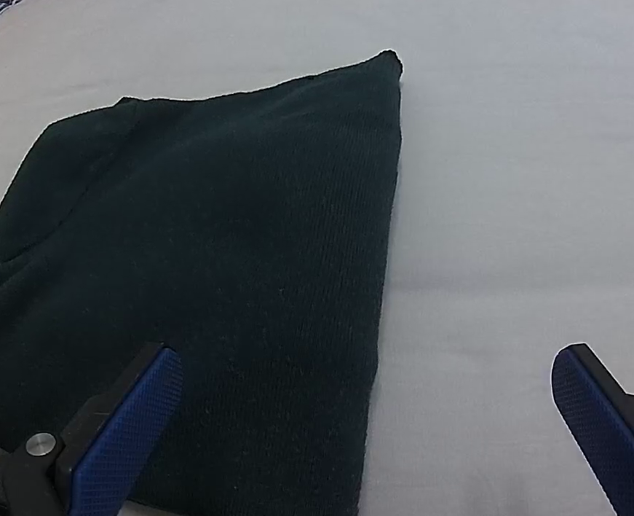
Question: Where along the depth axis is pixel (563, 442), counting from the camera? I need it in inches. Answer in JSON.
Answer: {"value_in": 6.0}

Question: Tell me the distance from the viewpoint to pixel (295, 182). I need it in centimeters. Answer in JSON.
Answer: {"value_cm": 22.1}

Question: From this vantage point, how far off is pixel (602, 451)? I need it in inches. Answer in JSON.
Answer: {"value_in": 3.1}

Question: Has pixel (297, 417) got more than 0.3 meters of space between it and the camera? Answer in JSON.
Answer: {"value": false}

